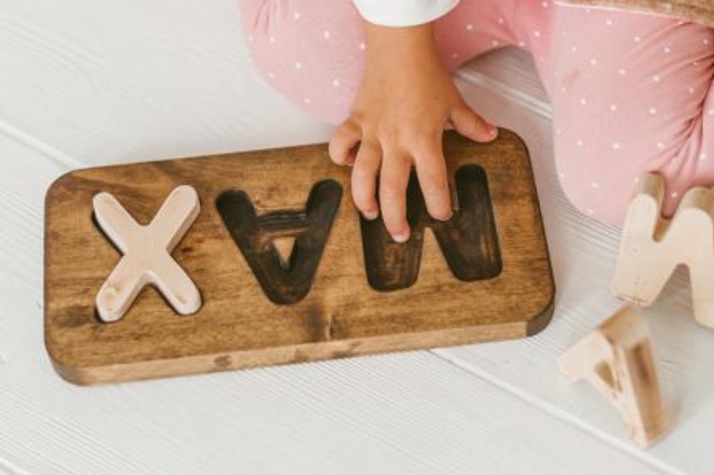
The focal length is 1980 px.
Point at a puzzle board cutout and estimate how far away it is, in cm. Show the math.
Location: (287, 266)
Opposite edges: (45, 285), (543, 247)
Span in pixels = √((543 - 45)² + (285 - 247)²) = 499 px
Physical span ≈ 26.0 cm
Distance from the camera = focal length × physical span / span in pixels = 1980 × 26.0 / 499 = 103.2 cm
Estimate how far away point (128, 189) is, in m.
1.056
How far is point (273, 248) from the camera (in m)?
1.039
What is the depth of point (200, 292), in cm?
101.8
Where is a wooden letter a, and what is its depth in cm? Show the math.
Location: (622, 372)
Opposite edges: (598, 327), (656, 438)
Span in pixels = √((656 - 598)² + (438 - 327)²) = 125 px
Physical span ≈ 6.1 cm
Distance from the camera = focal length × physical span / span in pixels = 1980 × 6.1 / 125 = 96.6 cm
